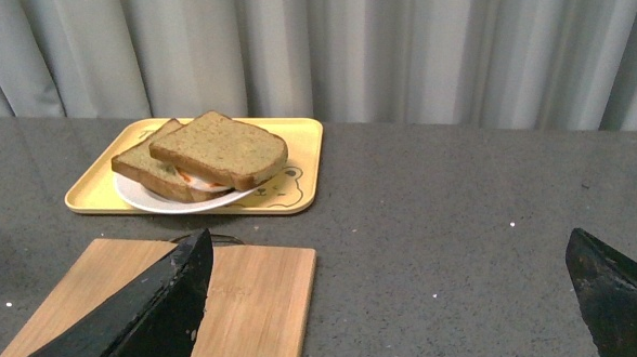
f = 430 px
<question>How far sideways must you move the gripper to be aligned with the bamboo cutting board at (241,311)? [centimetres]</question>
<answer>Left: 10.0 cm</answer>
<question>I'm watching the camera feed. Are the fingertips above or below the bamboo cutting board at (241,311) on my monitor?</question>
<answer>Above</answer>
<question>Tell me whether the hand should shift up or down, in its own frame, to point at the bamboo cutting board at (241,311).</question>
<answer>Down</answer>
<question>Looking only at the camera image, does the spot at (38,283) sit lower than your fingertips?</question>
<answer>Yes</answer>
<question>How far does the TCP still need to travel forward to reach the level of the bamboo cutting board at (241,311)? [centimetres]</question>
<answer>17.7 cm</answer>
